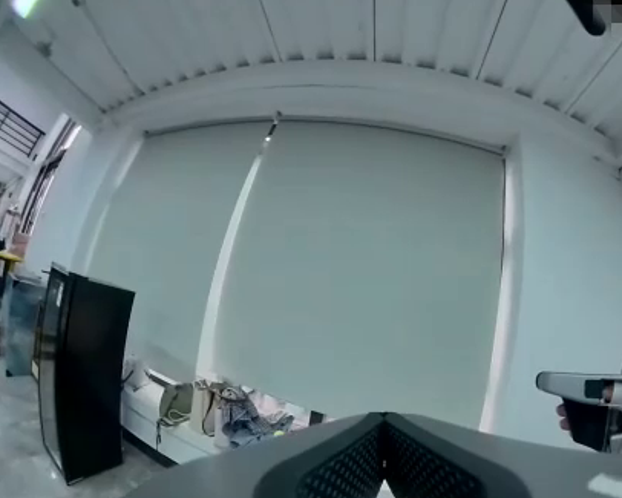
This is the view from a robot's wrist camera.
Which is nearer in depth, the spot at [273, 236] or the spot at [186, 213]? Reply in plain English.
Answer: Should be the spot at [273, 236].
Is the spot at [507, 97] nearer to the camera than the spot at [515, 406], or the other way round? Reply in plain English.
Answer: The spot at [515, 406] is in front.
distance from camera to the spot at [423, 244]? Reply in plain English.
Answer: Approximately 48.0 in.
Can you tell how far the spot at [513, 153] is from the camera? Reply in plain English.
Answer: It's about 45.2 in away.
